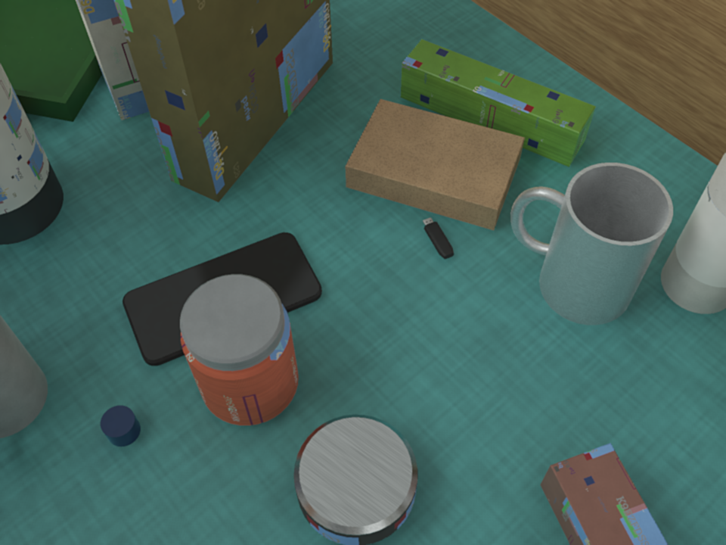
**What's farther from the viewpoint: the box at column 496, row 101 or the mug at column 587, row 260?**
The box is further.

**What's the range from the camera to the jar at column 240, row 349, in mm?**
526 millimeters, roughly.

**What's farther from the viewpoint: pixel column 401, row 439 or pixel column 668, row 7?**
I'd go with pixel column 668, row 7.

**depth check: pixel column 230, row 37 vs pixel column 227, row 361, which is farther**
Pixel column 230, row 37, I'd say.

**Can you estimate how far the cap at column 120, row 425 is from the jar at column 240, row 349, in mm?**
About 129 millimeters.

